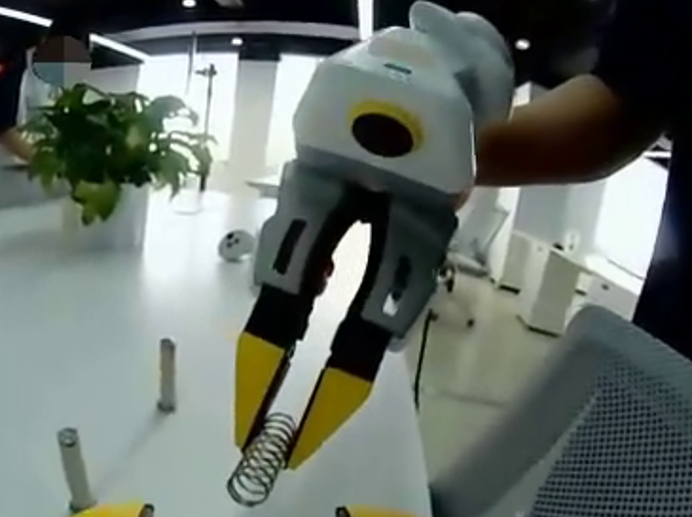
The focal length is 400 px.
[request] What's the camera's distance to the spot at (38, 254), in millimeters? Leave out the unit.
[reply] 563
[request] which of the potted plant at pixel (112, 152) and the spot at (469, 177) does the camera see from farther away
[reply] potted plant at pixel (112, 152)
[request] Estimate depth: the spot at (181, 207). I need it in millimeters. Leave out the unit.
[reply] 1233
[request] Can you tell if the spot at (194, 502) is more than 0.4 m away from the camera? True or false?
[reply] False
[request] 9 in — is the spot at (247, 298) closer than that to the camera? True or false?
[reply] False
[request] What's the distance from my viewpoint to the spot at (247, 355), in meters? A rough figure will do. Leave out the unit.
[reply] 0.16
